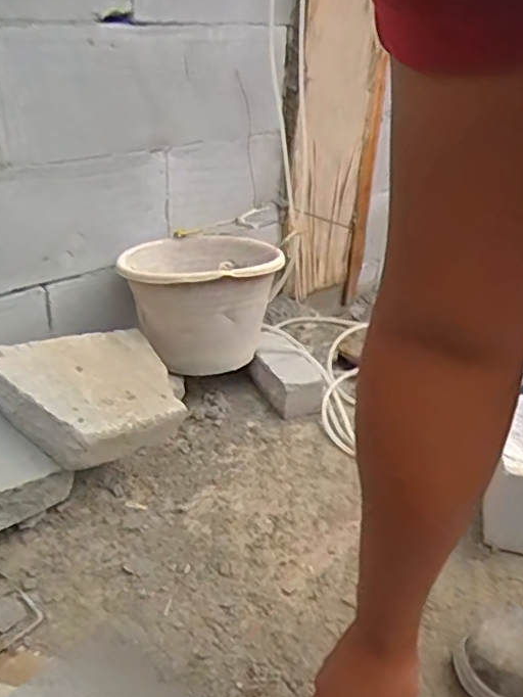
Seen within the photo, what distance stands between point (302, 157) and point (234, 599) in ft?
3.121

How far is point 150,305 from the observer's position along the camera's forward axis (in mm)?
999

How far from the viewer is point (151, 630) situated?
2.340ft

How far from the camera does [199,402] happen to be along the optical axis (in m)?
1.135

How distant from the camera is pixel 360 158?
1527 millimetres

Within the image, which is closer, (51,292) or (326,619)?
(326,619)

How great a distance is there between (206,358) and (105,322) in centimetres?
25.9

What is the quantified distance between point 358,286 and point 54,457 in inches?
47.43

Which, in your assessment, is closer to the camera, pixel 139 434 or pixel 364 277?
pixel 139 434

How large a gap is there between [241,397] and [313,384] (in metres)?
0.152

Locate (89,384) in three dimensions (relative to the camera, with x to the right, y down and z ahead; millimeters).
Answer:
(-248, 52, 849)

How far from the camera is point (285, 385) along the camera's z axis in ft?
3.525

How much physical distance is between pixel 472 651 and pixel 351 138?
3.857ft

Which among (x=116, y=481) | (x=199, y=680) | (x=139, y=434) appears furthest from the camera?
(x=116, y=481)

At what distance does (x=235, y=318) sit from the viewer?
1.029 m

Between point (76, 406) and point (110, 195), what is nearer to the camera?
point (76, 406)

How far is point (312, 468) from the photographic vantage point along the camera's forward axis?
0.989 m

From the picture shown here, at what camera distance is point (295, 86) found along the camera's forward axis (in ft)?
4.096

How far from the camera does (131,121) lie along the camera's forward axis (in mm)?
1040

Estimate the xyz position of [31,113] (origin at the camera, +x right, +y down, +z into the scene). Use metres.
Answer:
(-0.353, -0.359, 0.900)

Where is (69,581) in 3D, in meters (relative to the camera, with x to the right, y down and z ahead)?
(-0.250, 0.304, 0.772)

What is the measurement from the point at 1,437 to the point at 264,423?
1.536 ft

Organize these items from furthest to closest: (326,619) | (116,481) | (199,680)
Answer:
(116,481), (326,619), (199,680)
